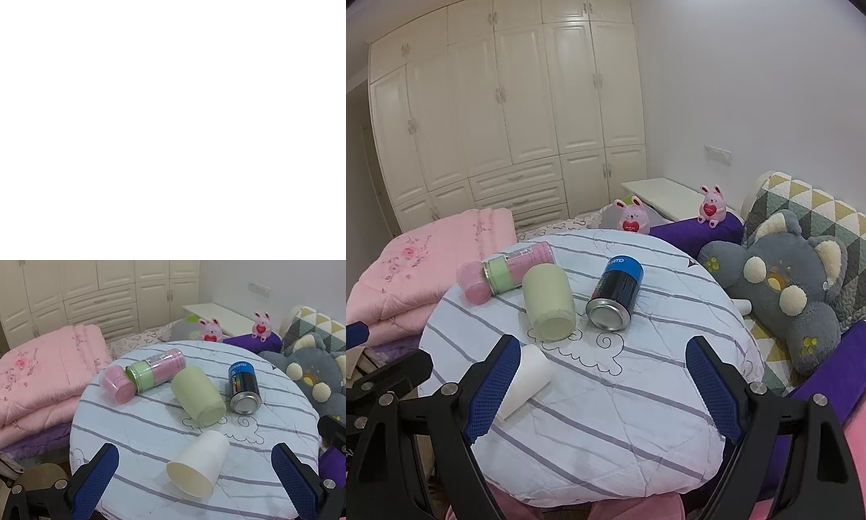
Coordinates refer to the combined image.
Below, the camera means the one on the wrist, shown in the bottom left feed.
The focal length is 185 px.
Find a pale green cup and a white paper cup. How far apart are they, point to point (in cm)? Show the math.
Pale green cup: at (197, 396), depth: about 32.8 cm
White paper cup: at (197, 462), depth: about 21.6 cm
Gap across the image: about 7.8 cm
Depth gap = 32.8 - 21.6 = 11.2 cm
Total distance = sqrt(gap across the image^2 + depth gap^2) = sqrt(7.8^2 + 11.2^2) = 13.6 cm
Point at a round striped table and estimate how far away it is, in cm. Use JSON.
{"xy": [150, 430], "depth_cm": 33.3}
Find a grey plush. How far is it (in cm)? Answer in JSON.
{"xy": [317, 380], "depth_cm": 73.3}
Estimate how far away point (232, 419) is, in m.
0.36
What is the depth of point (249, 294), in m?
1.43
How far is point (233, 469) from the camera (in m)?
0.28
